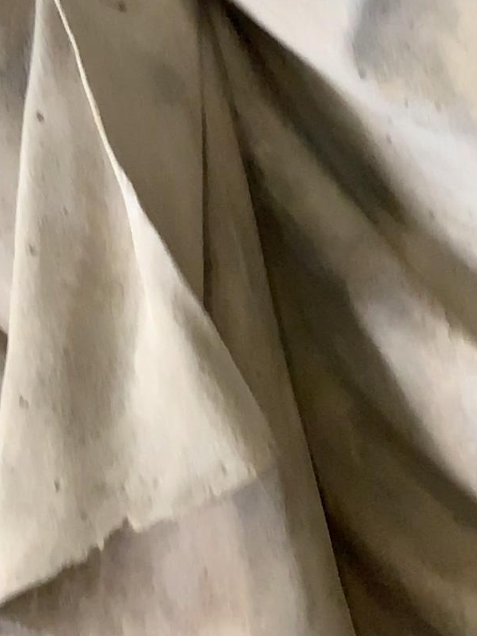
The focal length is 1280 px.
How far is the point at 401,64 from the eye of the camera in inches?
41.9

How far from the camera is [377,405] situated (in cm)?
123

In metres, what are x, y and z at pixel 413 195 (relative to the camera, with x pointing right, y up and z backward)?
(0.16, 0.11, -1.16)

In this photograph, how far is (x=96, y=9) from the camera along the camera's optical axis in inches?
44.8

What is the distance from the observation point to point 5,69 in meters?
1.19

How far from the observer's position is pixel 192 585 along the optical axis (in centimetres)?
116

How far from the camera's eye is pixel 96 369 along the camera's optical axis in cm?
111

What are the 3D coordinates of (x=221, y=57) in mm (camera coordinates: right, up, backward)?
(-16, 242, -1189)

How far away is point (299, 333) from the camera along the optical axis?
4.13ft

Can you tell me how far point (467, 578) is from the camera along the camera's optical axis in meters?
1.24

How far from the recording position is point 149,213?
109 cm
